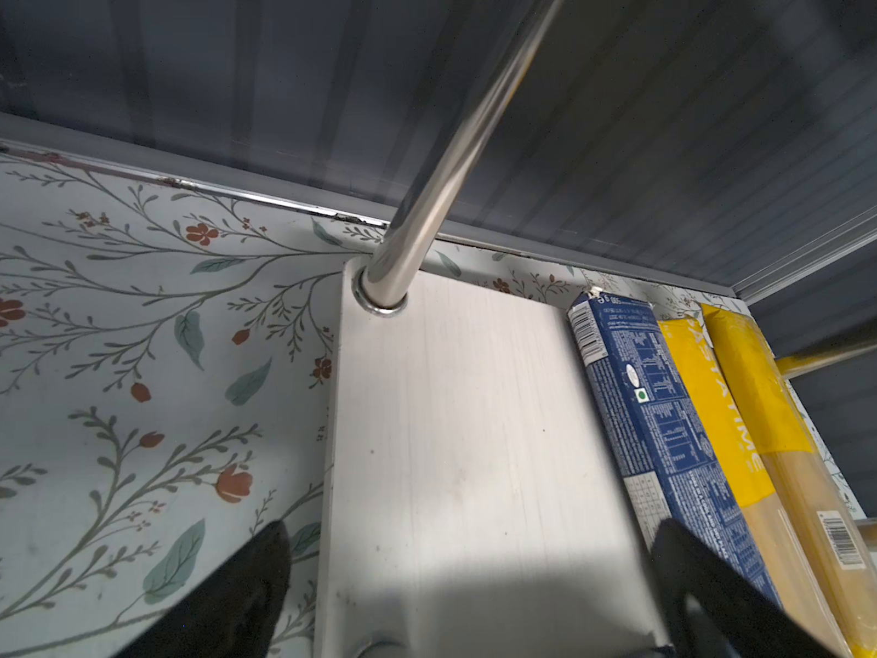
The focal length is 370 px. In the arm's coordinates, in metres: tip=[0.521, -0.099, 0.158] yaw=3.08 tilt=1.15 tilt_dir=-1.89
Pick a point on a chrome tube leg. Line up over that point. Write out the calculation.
Chrome tube leg: pixel (445, 154)
Where the gripper would land: (381, 562)
Offset right in the image: about -0.024 m, after correcting for the viewing angle (in raw pixels, the point is right of the landing spot)
Offset up in the image: about 0.107 m
Image right, in the arm's axes = (cos(yaw), sin(yaw)) = (cos(3.08), sin(3.08)) = (-0.998, 0.062)
Image up, in the arm's axes = (-sin(yaw), cos(yaw)) = (-0.062, -0.998)
Move = offset right * image right + offset up * image up = -0.024 * (-0.998, 0.062) + 0.107 * (-0.062, -0.998) = (0.017, -0.108) m
New position = tip + move = (0.521, -0.099) + (0.017, -0.108) = (0.538, -0.207) m
Distance to move = sqrt(0.017^2 + (-0.108)^2) = 0.109 m
Lined up to begin with (within 0.02 m)? 0.109 >= 0.02, so no
